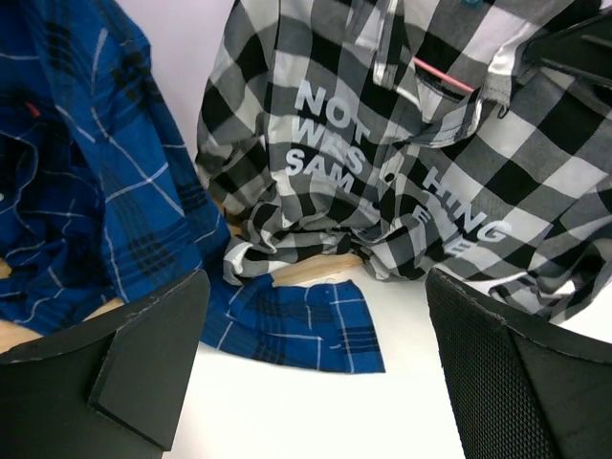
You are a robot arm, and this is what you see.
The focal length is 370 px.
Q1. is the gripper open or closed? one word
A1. Open

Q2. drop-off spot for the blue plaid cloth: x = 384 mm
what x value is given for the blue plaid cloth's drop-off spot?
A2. The drop-off x value is 384 mm.

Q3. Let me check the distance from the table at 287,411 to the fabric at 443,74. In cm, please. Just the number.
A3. 38.4

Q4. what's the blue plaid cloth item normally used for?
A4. It looks like a garment, so it's normally used for wearing.

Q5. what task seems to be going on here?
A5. It looks like plaid clothes are being handled, maybe sorted or folded.

